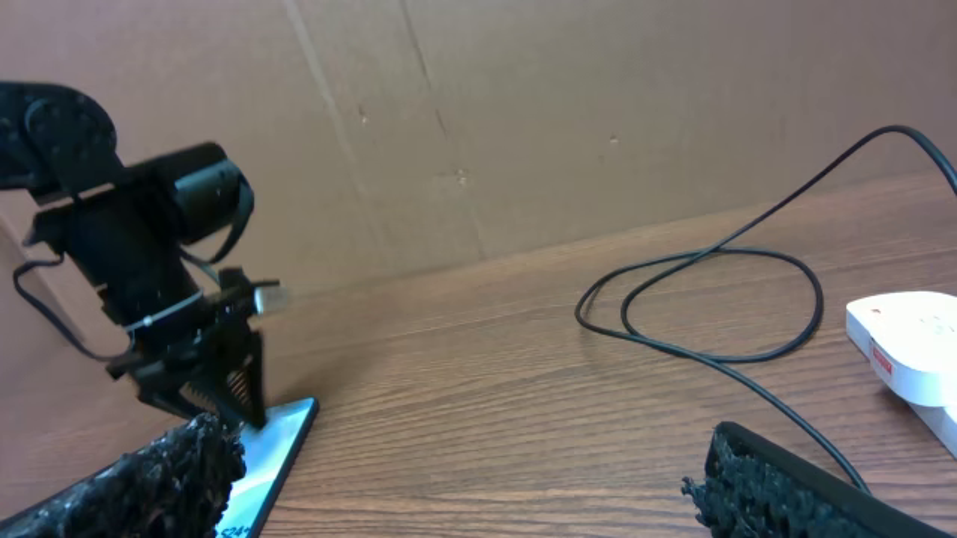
[INFO] end effector lateral offset to the white adapter (inches; positive means right): 9.9
[INFO] the white adapter offset from the gripper tips along pointing direction (inches): 6.9
